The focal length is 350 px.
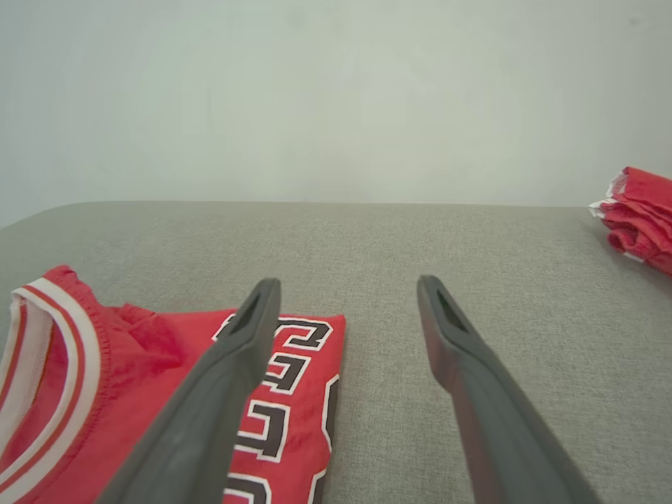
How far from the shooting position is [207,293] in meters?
0.310

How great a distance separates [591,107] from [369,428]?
0.580m

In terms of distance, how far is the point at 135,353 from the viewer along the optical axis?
21.4cm

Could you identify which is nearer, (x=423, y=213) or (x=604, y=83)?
(x=423, y=213)

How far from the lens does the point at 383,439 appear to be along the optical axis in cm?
18.3

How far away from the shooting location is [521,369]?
0.208 metres

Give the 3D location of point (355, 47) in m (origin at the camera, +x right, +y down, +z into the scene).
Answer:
(0.032, -0.317, 0.551)

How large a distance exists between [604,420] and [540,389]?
3.6 centimetres

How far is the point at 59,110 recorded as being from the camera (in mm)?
749

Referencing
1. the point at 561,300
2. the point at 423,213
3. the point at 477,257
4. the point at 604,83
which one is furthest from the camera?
the point at 604,83

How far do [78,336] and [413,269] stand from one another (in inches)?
9.70

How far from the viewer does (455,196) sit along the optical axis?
61.9cm

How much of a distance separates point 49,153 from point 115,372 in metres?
0.845

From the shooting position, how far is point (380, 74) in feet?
1.839

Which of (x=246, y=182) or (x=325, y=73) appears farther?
(x=246, y=182)

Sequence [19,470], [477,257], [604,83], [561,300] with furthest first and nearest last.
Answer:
[604,83] > [477,257] > [561,300] > [19,470]

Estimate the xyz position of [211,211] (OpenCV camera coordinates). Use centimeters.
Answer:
(-17.0, -5.5, 48.9)

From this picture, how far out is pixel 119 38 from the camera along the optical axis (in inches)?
25.34

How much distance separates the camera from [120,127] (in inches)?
28.80

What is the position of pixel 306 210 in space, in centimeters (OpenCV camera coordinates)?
(-3.8, -5.6, 46.8)

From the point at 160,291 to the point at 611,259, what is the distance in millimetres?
417

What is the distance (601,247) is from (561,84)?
1.033 ft

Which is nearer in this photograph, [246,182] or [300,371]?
[300,371]
